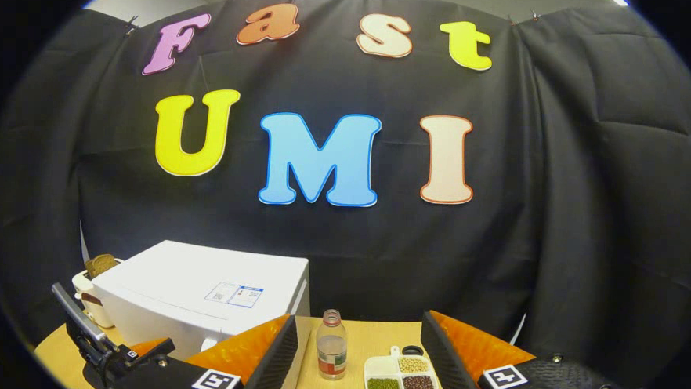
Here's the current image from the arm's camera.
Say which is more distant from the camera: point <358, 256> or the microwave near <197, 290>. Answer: point <358, 256>
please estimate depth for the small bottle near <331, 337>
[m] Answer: 0.384
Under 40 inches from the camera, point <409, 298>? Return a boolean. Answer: True
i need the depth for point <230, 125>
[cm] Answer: 68.6
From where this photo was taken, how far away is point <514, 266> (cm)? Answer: 63.0
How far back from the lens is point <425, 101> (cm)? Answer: 69.0
